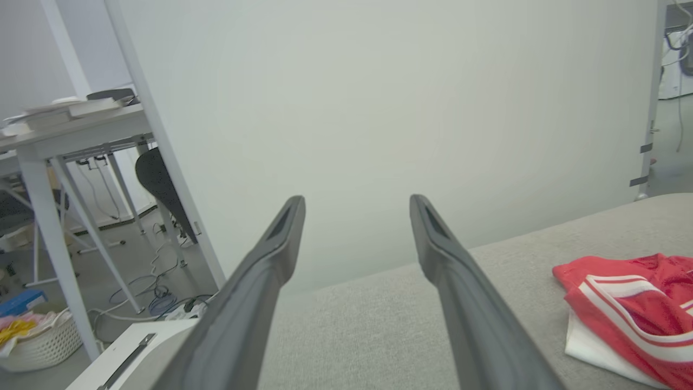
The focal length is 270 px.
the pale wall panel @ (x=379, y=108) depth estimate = 23.0 inches
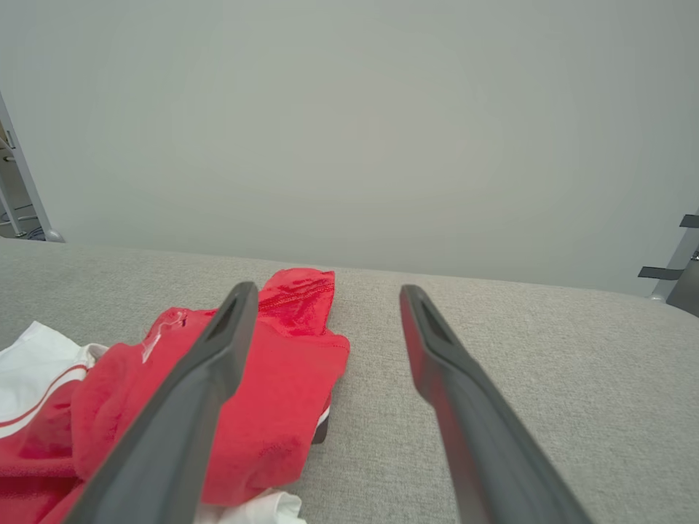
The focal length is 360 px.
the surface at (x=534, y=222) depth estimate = 23.4 inches
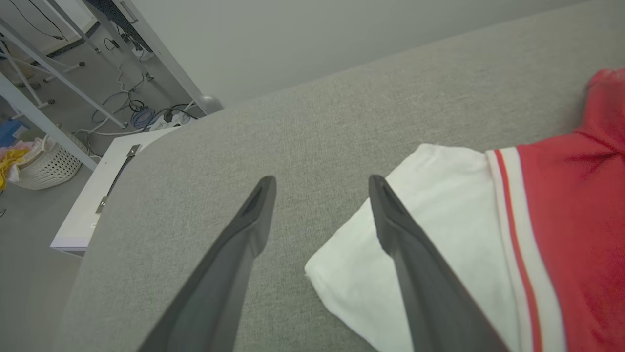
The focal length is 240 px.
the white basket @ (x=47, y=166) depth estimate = 33.7 inches
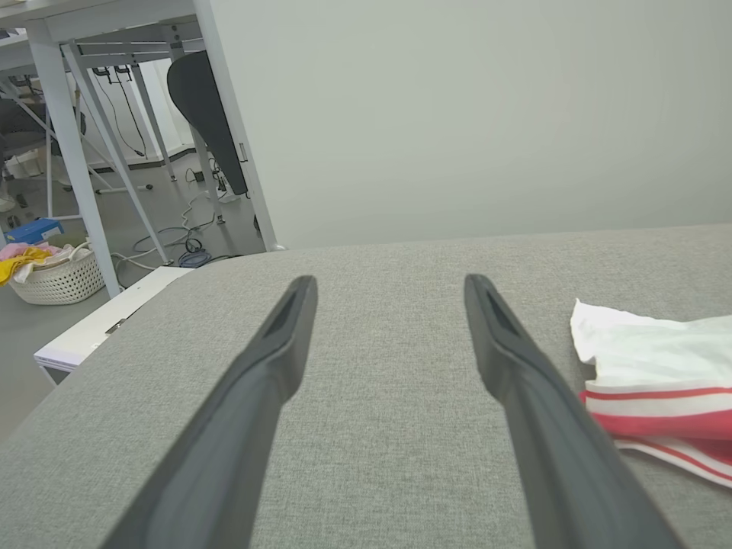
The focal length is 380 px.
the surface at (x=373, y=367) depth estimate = 11.1 inches
